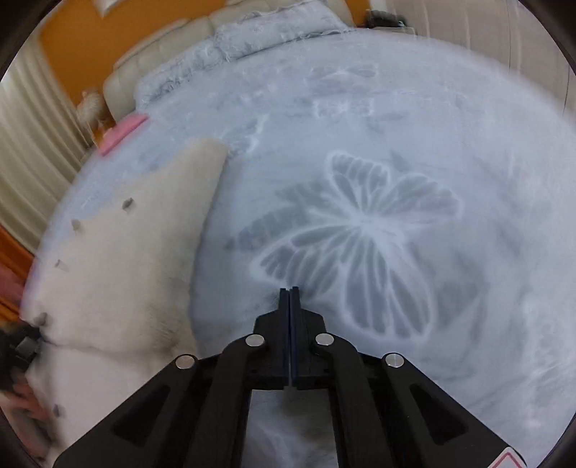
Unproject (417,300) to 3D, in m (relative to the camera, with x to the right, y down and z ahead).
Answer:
(0.061, 0.028, 0.092)

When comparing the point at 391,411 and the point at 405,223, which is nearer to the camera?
the point at 391,411

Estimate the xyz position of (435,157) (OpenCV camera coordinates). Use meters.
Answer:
(0.115, -0.067, 0.139)

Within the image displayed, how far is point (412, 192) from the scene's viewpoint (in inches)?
5.00

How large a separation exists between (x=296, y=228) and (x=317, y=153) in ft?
0.25

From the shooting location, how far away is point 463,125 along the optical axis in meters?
0.16

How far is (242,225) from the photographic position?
14.8 cm

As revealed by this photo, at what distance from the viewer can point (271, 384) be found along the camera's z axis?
0.07 metres

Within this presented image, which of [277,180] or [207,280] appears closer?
[207,280]

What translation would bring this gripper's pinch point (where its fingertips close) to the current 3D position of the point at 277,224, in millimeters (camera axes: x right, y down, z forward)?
(-8, -48, 11)

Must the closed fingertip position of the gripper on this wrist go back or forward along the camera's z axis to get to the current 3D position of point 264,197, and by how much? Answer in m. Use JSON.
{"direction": "forward", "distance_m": 0.028}

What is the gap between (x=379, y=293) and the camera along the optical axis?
0.327ft

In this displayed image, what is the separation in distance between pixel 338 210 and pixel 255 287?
66mm

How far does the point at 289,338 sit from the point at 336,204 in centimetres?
8.7

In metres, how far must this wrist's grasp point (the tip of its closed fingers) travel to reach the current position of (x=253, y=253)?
0.04

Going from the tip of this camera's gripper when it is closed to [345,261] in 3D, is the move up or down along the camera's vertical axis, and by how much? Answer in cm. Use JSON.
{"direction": "up", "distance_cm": 2.6}

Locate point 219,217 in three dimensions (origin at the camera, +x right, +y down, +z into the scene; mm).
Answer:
(-51, -18, 159)

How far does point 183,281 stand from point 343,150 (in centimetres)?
15.3

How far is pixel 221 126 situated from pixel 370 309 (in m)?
0.29

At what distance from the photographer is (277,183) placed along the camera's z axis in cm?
16.3

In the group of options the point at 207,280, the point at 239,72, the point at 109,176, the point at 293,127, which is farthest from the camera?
the point at 239,72

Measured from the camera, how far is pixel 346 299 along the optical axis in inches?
4.05

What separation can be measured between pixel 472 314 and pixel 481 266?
2.8 centimetres

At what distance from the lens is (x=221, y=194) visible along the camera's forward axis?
0.574 feet

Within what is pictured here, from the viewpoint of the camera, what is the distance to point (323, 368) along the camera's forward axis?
0.07 m

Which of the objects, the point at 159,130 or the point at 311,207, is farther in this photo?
the point at 159,130

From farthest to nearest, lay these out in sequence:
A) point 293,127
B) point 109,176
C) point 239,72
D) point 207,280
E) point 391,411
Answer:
point 239,72
point 109,176
point 293,127
point 207,280
point 391,411
